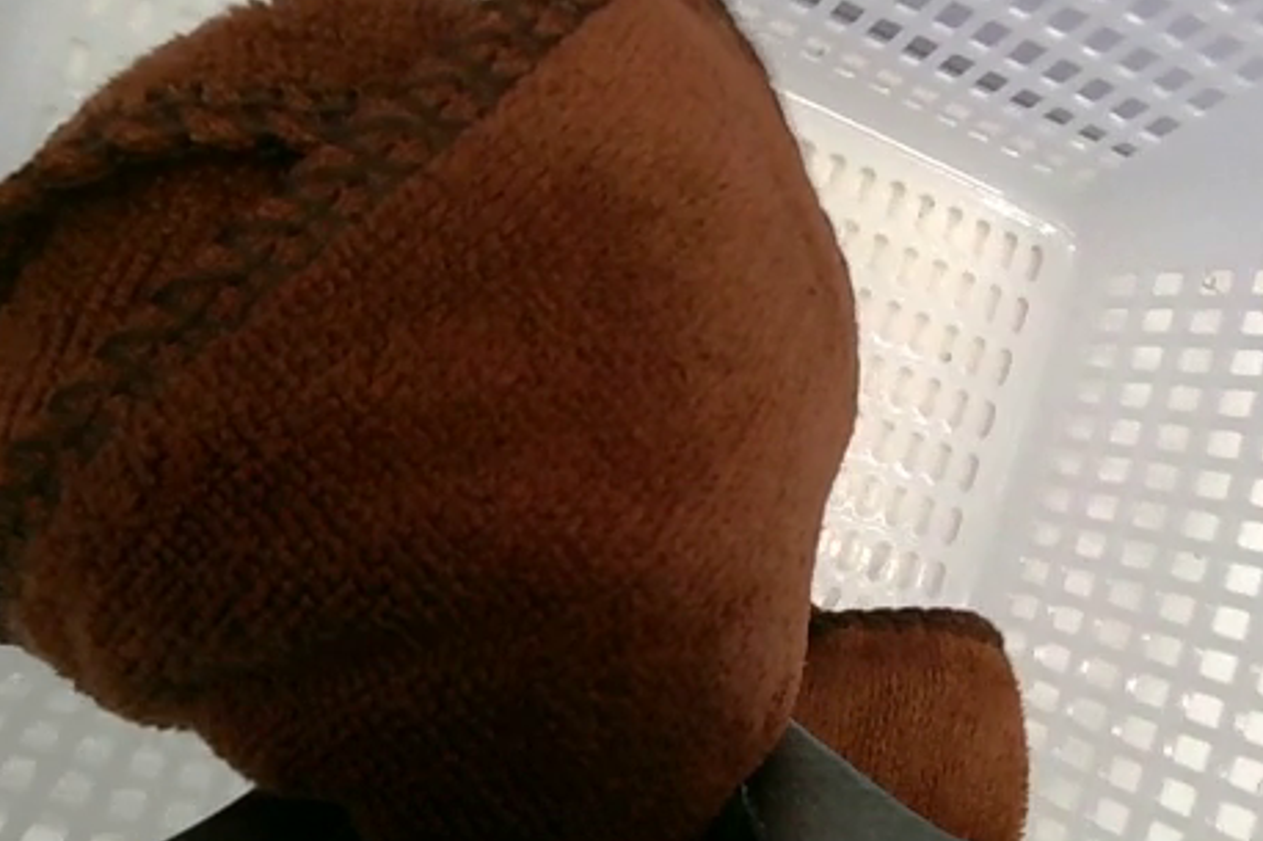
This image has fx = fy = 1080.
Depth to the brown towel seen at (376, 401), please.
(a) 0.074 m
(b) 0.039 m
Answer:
(a)
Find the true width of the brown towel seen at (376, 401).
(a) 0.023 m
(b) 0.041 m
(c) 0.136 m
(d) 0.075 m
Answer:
(d)
